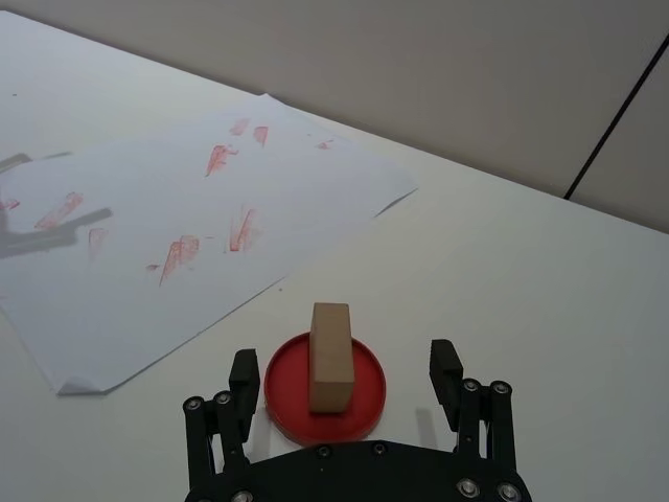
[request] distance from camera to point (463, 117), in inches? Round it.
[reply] Point (463, 117) lies at roughly 16 in from the camera.
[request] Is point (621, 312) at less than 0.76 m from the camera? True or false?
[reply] true
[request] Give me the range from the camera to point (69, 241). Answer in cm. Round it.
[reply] In this image, the depth of point (69, 241) is roughly 28 cm.
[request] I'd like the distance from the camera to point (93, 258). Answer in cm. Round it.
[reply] In camera coordinates, point (93, 258) has a depth of 27 cm.
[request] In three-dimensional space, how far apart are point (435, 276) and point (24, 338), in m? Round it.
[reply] The vector from point (435, 276) to point (24, 338) has a length of 0.26 m.
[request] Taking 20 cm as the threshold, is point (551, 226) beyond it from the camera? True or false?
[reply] true
